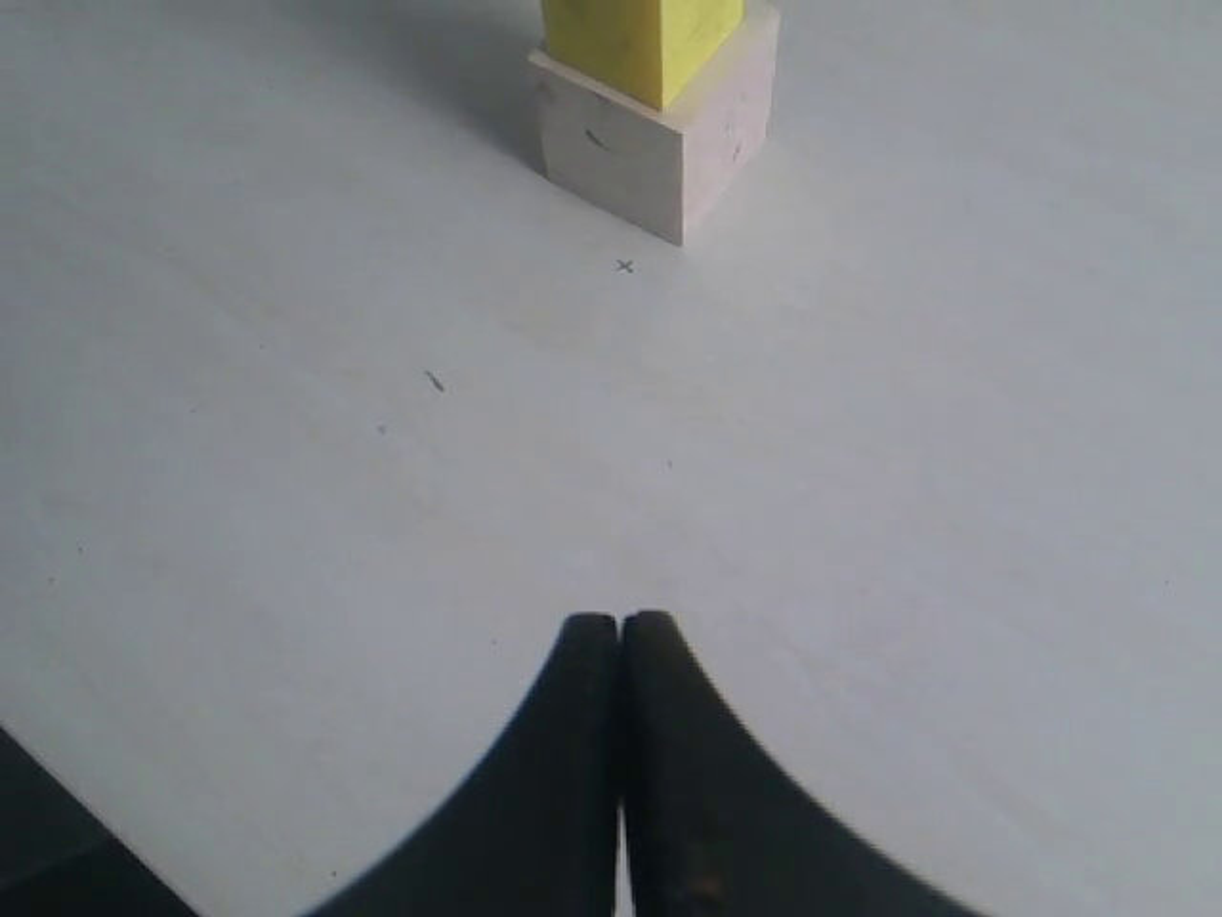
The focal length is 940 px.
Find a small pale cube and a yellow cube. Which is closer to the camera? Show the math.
Small pale cube: pixel (652, 167), depth ≈ 41.8 cm
Yellow cube: pixel (642, 48), depth ≈ 36.6 cm
Depths: 36.6 < 41.8
Closer: yellow cube
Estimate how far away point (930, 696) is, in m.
0.359
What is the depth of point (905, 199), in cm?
45.9
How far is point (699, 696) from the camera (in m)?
0.093
